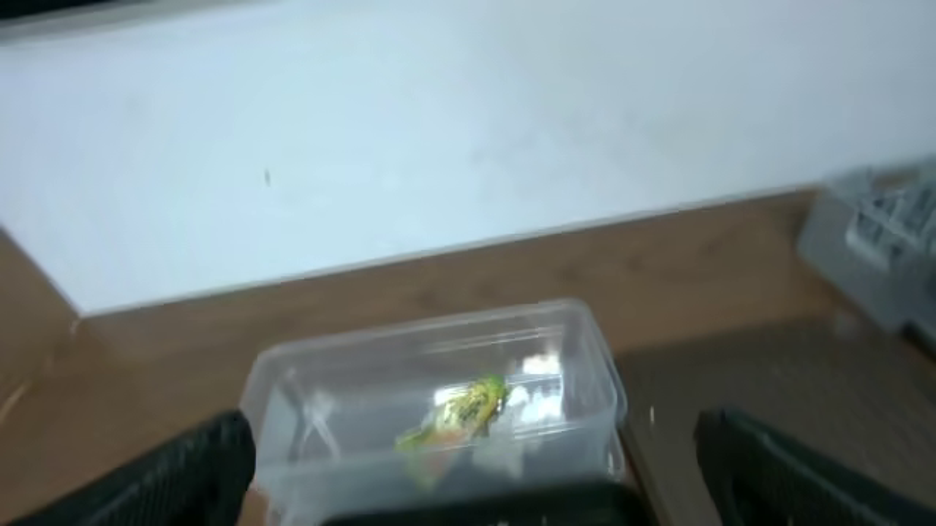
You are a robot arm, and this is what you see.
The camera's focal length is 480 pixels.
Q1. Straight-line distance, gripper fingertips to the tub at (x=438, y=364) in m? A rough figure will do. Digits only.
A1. 0.41

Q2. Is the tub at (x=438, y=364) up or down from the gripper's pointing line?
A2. down

